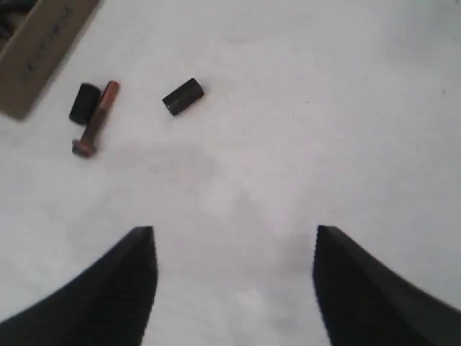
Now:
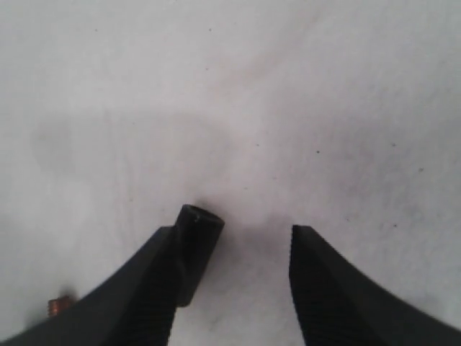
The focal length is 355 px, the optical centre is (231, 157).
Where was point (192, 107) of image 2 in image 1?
[208, 43]
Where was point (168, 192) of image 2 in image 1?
[182, 75]
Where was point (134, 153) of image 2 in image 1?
[175, 54]
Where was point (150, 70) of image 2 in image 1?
[197, 22]
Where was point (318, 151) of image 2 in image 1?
[251, 77]
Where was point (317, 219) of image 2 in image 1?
[238, 104]
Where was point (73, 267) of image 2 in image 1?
[127, 93]
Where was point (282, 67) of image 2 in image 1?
[253, 39]
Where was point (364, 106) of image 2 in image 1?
[277, 65]
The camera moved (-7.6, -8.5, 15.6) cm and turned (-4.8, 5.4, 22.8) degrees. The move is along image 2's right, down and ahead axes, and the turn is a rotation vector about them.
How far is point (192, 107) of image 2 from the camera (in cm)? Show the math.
Match in image 1: (208, 43)
Lens distortion: small
Corrected for the turn = (208, 43) rotated by (4.8, -5.4, -22.8) degrees = (123, 33)
Disparity in y = 33 - 107 = -74 px
Pixels from centre = 33 - 157 = -124 px
Depth = (focal length * move down - pixels from centre * move ahead) / disparity = (355 * (-8.5) - (-124) * 15.6) / (-74) = (-3017.5 - (-1934.4)) / (-74) = -1083.1 / (-74) = 14.6 cm
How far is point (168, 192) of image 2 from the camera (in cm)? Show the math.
Match in image 1: (182, 75)
Lens distortion: small
Corrected for the turn = (182, 75) rotated by (4.8, -5.4, -22.8) degrees = (111, 75)
Disparity in y = 75 - 192 = -117 px
Pixels from centre = 75 - 157 = -82 px
Depth = (focal length * move down - pixels from centre * move ahead) / disparity = (355 * (-8.5) - (-82) * 15.6) / (-117) = (-3017.5 - (-1279.2)) / (-117) = -1738.3 / (-117) = 14.9 cm
